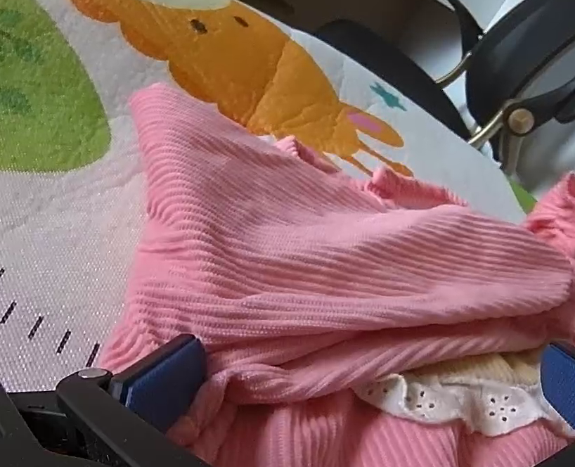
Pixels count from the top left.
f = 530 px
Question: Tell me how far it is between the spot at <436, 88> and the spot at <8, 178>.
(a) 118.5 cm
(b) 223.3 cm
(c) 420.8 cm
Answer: a

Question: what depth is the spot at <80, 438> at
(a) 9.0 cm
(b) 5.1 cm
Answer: a

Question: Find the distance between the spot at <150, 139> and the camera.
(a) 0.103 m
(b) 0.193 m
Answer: b

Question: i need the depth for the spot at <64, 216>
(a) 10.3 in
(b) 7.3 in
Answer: b

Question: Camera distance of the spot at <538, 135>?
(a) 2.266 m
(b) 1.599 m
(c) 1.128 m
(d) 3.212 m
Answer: c

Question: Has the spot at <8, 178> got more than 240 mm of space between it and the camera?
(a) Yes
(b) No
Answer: b

